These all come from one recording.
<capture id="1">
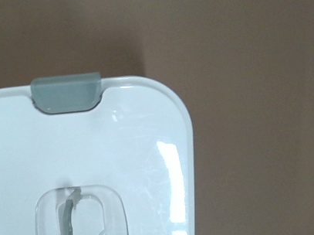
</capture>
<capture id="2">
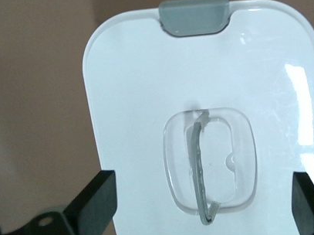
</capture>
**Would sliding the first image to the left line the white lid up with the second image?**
No.

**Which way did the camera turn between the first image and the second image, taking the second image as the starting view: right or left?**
Right.

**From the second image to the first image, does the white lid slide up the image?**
No.

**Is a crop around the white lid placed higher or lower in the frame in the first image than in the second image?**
Lower.

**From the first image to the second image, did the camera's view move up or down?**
Down.

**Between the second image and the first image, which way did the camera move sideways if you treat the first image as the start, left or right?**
Left.

